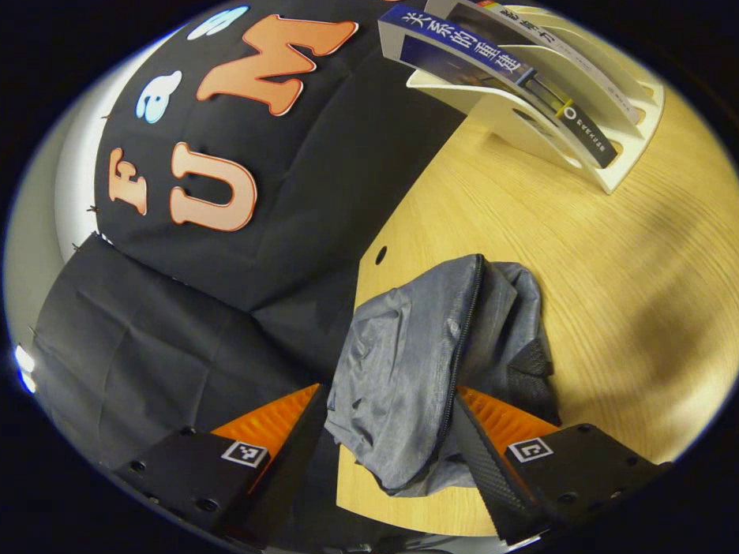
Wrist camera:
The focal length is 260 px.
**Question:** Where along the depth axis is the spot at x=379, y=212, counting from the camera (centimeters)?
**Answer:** 73.4 centimeters

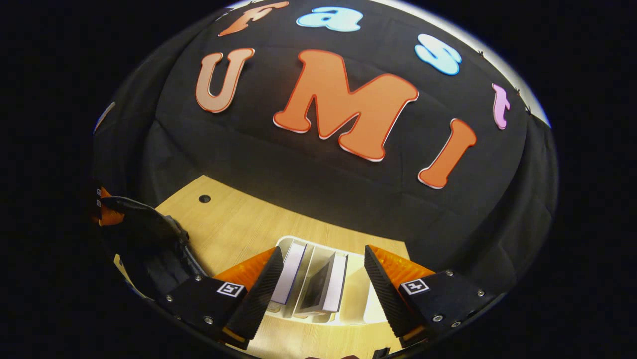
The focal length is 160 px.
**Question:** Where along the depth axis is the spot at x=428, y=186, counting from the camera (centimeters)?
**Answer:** 52.3 centimeters

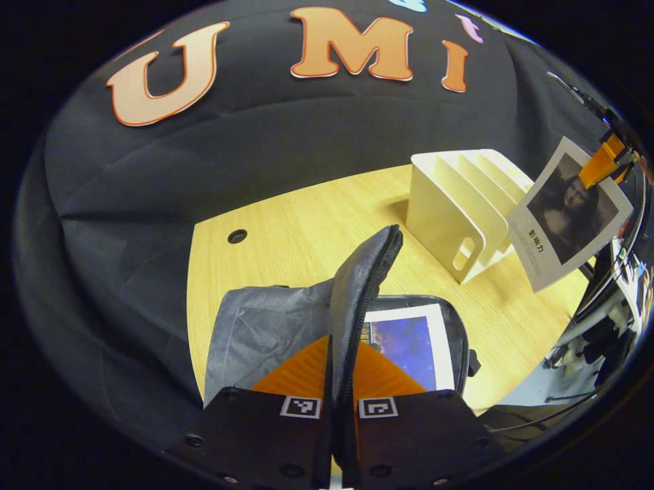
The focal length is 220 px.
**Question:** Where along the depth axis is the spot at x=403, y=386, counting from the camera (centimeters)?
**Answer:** 7.6 centimeters

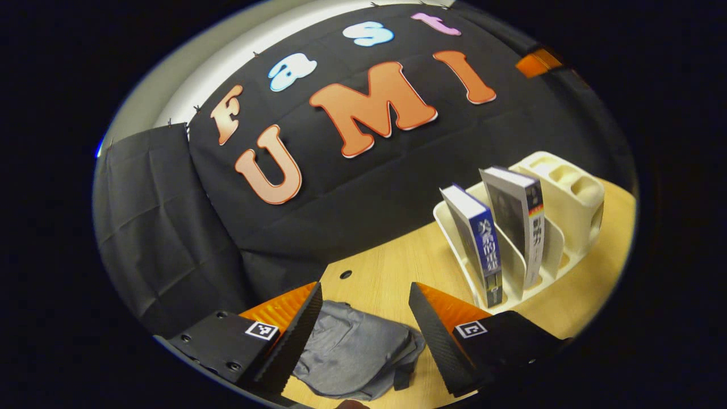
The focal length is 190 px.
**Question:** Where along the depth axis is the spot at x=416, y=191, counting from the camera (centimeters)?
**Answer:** 67.0 centimeters

